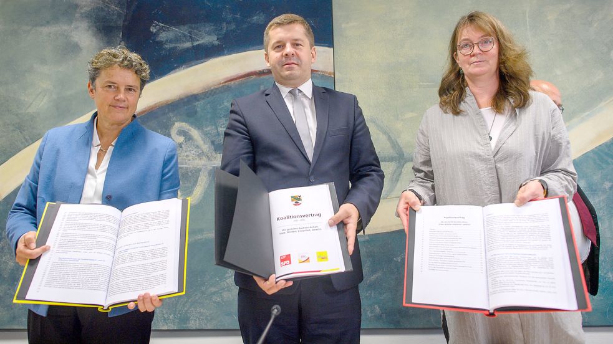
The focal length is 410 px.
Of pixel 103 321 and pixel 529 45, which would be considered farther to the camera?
pixel 529 45

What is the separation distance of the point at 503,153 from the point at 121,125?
61.1 inches

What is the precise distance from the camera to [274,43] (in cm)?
176

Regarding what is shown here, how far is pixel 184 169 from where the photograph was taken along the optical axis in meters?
2.81

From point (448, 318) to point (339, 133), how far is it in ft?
2.79

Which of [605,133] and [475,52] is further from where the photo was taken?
[605,133]

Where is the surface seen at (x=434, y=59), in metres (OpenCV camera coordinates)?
(0.86, -0.75, 2.75)

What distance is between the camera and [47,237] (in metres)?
1.38

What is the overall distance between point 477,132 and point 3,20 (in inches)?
128

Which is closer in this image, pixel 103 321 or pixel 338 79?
pixel 103 321

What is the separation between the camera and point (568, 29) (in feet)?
8.86

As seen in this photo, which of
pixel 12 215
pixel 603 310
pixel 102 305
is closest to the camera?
pixel 102 305

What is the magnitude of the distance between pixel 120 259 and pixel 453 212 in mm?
1138

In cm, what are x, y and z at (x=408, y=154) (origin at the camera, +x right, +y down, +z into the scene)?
(68, -11, 275)

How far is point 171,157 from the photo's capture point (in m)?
1.74

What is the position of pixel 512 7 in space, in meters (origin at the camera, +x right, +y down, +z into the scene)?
(1.37, -1.10, 2.74)

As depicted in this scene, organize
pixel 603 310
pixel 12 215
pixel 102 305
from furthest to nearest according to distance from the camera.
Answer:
pixel 603 310 > pixel 12 215 > pixel 102 305

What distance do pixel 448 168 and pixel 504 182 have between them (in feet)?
0.68

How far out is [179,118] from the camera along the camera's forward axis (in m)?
2.84

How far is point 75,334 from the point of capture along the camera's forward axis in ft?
4.92

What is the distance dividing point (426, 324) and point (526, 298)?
159cm

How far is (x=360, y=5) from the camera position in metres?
2.78

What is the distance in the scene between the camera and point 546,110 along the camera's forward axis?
158cm
